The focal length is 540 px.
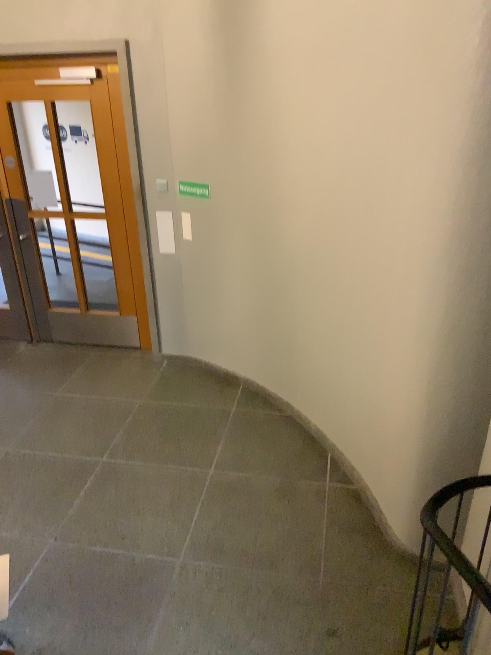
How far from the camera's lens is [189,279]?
431 centimetres

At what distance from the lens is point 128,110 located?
12.7ft

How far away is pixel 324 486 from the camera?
3.25 meters

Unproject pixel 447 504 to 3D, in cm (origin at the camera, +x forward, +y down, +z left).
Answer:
(251, 85, -94)

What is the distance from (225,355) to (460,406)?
232 cm

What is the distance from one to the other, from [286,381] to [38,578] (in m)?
1.97

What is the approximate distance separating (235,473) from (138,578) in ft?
2.94

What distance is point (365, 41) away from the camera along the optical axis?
8.00 ft

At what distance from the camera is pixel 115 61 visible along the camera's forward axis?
3.79 meters

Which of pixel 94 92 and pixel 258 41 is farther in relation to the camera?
pixel 94 92

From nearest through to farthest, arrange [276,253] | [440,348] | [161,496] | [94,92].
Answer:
[440,348] → [161,496] → [276,253] → [94,92]

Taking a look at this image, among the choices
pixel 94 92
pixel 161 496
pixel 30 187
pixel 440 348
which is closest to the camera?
pixel 440 348

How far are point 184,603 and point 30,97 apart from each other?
3.68 meters

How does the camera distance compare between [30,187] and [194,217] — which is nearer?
[194,217]

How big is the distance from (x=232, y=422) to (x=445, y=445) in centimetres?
175

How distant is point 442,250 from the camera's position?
216 cm

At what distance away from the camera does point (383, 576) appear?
2676 mm

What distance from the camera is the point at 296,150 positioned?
3143 mm

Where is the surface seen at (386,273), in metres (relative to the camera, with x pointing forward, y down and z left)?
(2.61, -0.22, -0.68)

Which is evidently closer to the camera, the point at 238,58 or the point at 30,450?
the point at 238,58

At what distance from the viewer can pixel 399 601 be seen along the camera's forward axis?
100 inches

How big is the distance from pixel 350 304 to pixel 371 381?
0.43 metres

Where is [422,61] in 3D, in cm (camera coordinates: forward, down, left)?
(208, -99, -68)
